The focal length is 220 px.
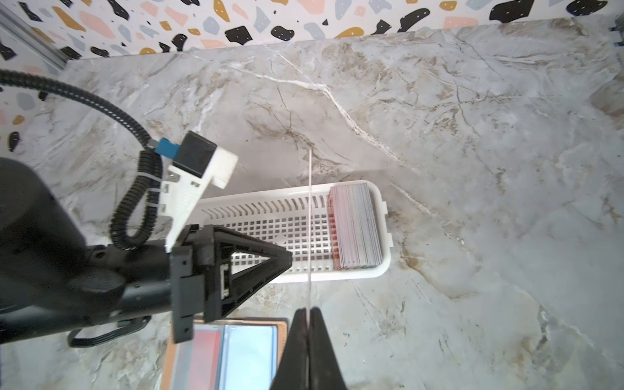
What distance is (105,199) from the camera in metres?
0.39

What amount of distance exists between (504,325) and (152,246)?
34.8cm

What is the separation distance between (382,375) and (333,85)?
388mm

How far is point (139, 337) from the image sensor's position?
0.973ft

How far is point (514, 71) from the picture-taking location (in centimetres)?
33.4

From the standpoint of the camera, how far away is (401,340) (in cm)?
24.7

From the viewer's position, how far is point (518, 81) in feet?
1.07

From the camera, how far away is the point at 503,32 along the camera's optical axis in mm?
360

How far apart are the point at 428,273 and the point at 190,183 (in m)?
0.27

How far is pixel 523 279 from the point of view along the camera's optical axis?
9.72 inches

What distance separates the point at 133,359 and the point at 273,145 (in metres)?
0.34

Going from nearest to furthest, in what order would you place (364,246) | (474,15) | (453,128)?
(364,246) < (453,128) < (474,15)

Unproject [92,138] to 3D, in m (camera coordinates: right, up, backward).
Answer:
(-0.456, 0.109, -0.450)

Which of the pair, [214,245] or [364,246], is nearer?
[214,245]

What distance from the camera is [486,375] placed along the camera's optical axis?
225 mm

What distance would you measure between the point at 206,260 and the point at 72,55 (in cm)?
79.6

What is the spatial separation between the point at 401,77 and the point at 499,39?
16.0 cm

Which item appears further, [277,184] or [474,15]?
[474,15]

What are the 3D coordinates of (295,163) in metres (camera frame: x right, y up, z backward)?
(-0.027, 0.046, -0.347)

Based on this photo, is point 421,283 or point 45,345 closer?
point 421,283

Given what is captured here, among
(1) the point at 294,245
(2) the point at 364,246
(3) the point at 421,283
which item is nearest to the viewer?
(2) the point at 364,246

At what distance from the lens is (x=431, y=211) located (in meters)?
0.29

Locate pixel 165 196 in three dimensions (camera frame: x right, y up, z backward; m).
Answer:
(-0.124, -0.001, -0.185)
